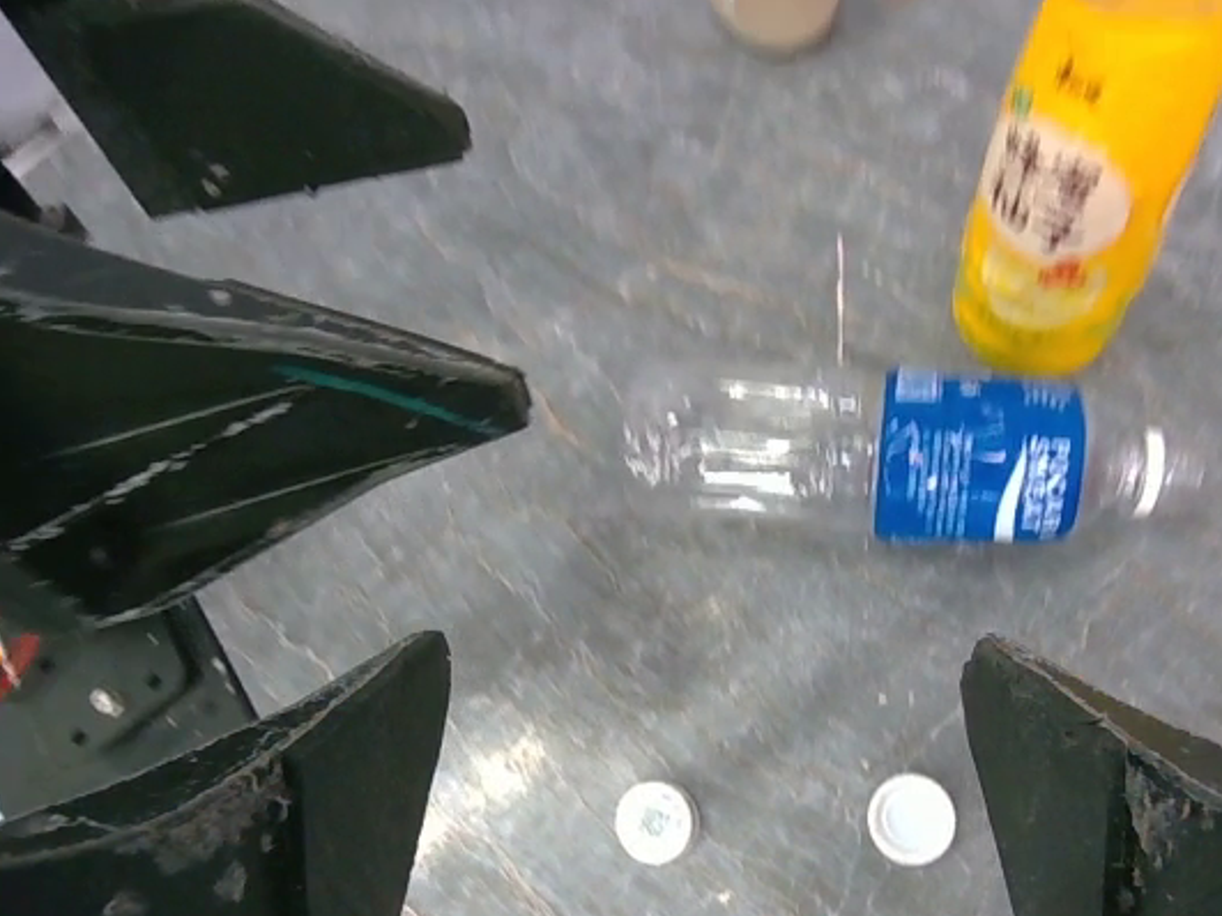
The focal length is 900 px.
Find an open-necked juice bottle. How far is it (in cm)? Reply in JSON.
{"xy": [1121, 74], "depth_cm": 22.7}
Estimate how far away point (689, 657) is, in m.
0.368
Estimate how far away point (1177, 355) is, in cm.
36.8
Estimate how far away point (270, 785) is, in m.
0.090
